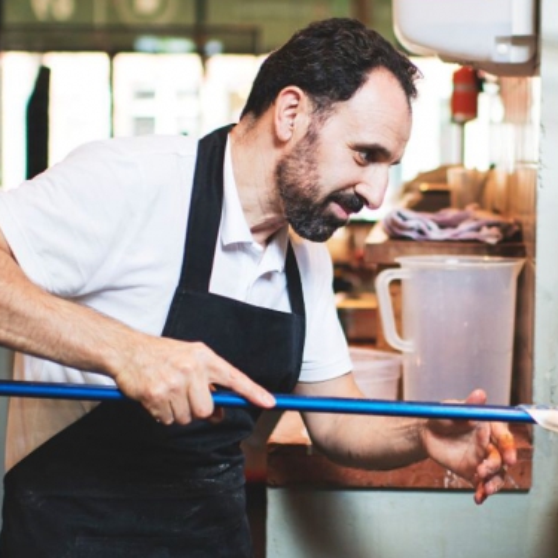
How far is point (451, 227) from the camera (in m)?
2.941
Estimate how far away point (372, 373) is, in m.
2.596
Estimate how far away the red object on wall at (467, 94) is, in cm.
395.7
